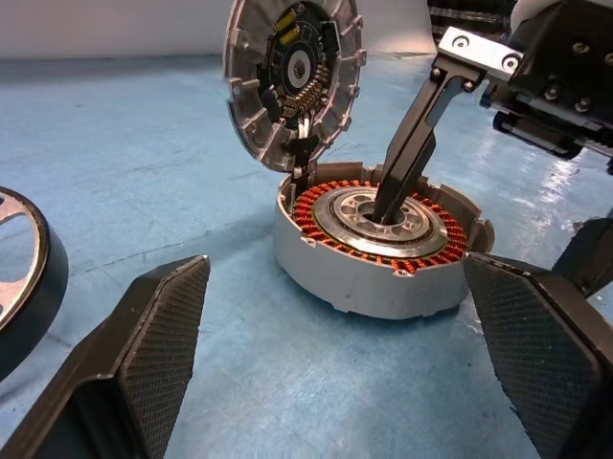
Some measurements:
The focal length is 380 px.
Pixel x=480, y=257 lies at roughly 100 millimeters from the camera.
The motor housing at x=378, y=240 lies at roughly 152 millimeters from the camera.
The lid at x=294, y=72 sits 162 millimeters from the camera.
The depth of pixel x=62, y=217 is 187 millimeters.
